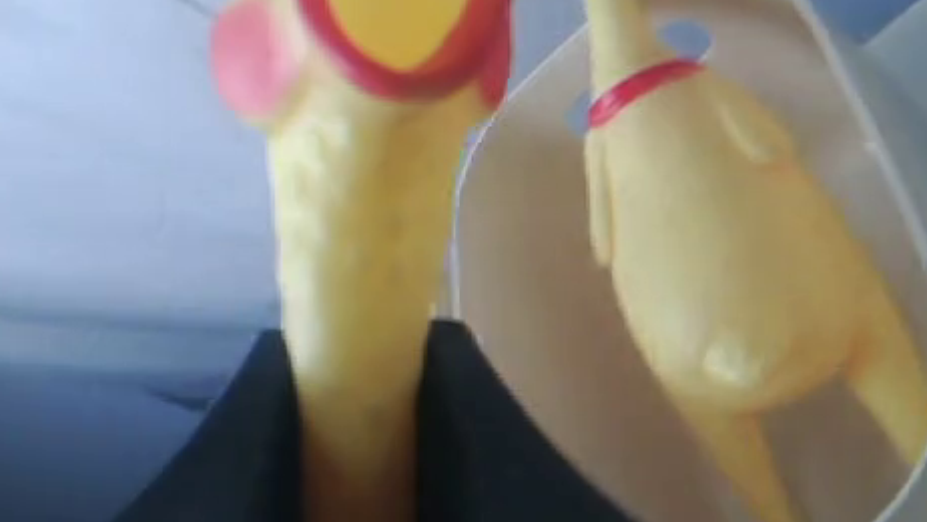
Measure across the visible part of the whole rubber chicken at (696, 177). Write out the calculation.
Physical size ≈ 8.3 cm
Edges: (591, 239), (783, 127)
Size in the image = √((783 - 591)² + (239 - 127)²) = 222 px
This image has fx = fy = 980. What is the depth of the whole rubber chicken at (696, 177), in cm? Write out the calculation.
Distance from the camera = focal length × physical size / size in the image = 980 × 8.3 / 222 = 36.6 cm
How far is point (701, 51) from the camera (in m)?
0.432
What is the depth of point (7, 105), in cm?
67.3
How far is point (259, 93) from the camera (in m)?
0.089
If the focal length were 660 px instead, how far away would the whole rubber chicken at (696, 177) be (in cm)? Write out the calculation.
Distance from the camera = focal length × physical size / size in the image = 660 × 8.3 / 222 = 24.7 cm
